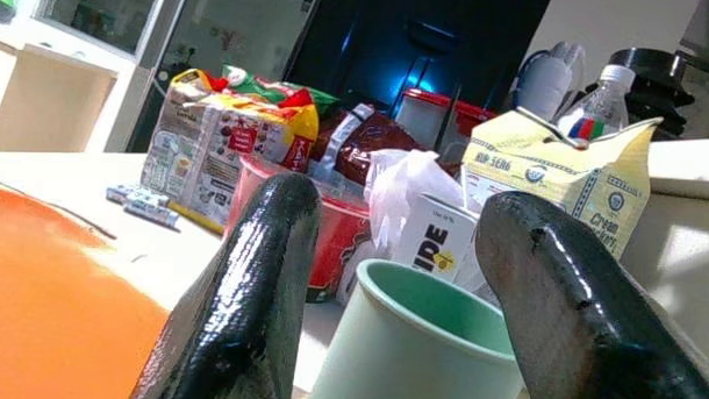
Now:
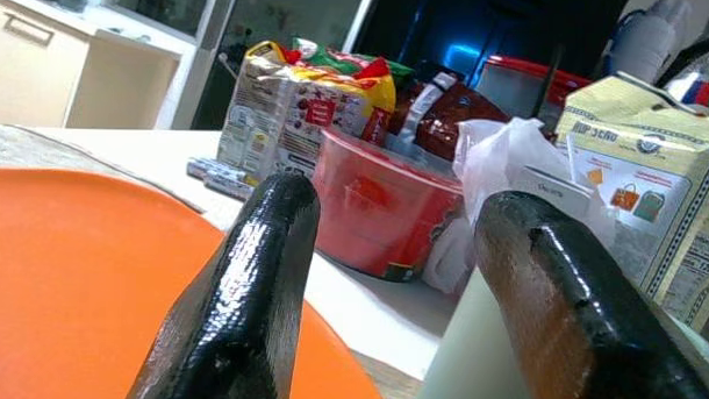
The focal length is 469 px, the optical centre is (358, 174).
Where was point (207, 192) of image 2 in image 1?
[126, 217]
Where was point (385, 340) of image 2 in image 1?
hidden
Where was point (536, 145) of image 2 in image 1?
[433, 175]
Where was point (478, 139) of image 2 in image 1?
[385, 167]
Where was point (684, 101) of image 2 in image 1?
[570, 135]
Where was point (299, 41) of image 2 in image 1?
[229, 68]
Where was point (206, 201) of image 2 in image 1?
[120, 227]
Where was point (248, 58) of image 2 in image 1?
[173, 85]
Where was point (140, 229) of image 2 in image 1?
[42, 255]
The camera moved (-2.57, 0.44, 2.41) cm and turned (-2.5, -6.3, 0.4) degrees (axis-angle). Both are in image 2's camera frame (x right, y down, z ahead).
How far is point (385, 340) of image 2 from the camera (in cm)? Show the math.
Match in image 1: hidden, so can't triangulate
Estimated depth ≈ 26.1 cm
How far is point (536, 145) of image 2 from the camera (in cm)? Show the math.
Match in image 1: (433, 175)
Lens distortion: small
With the camera's turn undone = (433, 175) rotated by (2.5, 6.3, -0.4) degrees = (487, 154)
Parallax in x = 487 - 536 = -49 px
Pixels from centre = 487 - 358 = 129 px
Depth = (focal length * move right - pixels from centre * move ahead) / parallax = (469 * (-2.57) - 129 * 2.41) / (-49) = (-1205.33 - 310.89) / (-49) = -1516.22 / (-49) = 30.9 cm
